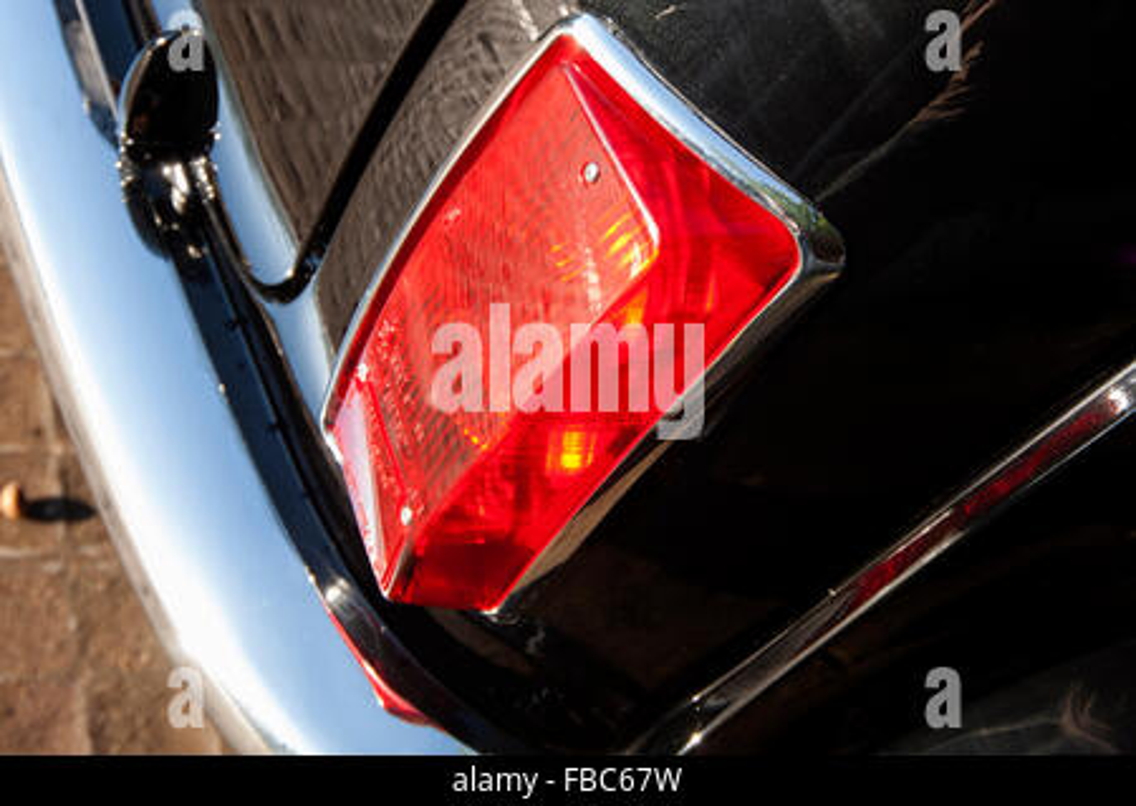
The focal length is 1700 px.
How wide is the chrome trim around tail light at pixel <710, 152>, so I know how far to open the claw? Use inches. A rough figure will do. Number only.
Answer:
5
